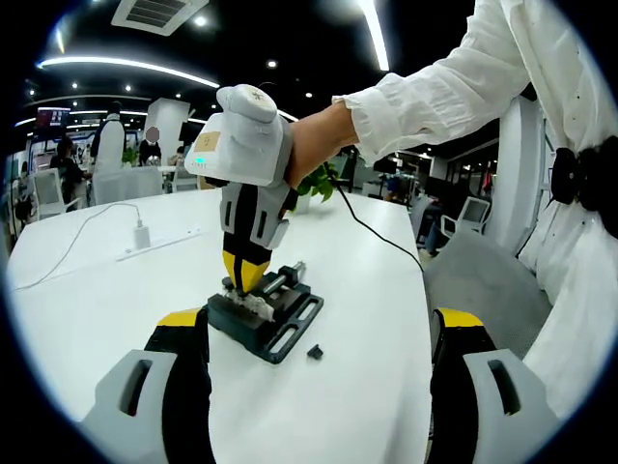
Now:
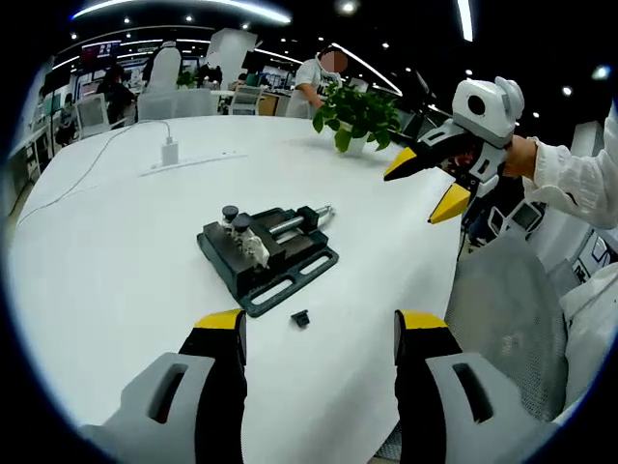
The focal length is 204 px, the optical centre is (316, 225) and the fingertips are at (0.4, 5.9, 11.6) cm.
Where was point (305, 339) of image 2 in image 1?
[324, 369]
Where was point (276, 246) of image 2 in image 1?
[276, 302]
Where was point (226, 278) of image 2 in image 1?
[241, 338]
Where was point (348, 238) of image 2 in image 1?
[324, 283]
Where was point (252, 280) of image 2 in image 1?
[266, 334]
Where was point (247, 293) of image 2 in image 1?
[264, 346]
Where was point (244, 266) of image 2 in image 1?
[257, 323]
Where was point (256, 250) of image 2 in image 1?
[260, 309]
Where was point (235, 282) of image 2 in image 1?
[252, 339]
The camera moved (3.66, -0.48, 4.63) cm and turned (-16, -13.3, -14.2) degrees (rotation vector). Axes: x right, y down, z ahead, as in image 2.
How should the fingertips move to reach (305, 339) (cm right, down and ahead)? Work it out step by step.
Same point in image 1: (324, 369)
Lens distortion: too large to triangulate
Depth by eye: about 18.1 cm
Right of the camera: about -1.1 cm
Down from the camera: about 11.4 cm
Offset = (right, down, depth) - fingertips = (-1.1, 11.4, 18.1) - (0.4, 5.9, 11.6) = (-1.5, 5.5, 6.5) cm
Is that point where the fingertips would close? no
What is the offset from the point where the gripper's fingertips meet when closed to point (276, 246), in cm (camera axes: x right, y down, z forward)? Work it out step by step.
Same point in image 1: (276, 302)
Lens distortion: too large to triangulate
Depth by eye: about 21.4 cm
Right of the camera = (x - centre x) * depth / focal length = (276 - 316) * 21.4 / 204 = -4.2 cm
Down from the camera = (y - centre y) * depth / focal length = (246 - 225) * 21.4 / 204 = 2.2 cm
Offset = (right, down, depth) - fingertips = (-4.2, 2.2, 21.4) - (0.4, 5.9, 11.6) = (-4.6, -3.7, 9.8) cm
Is that point where the fingertips would close? no
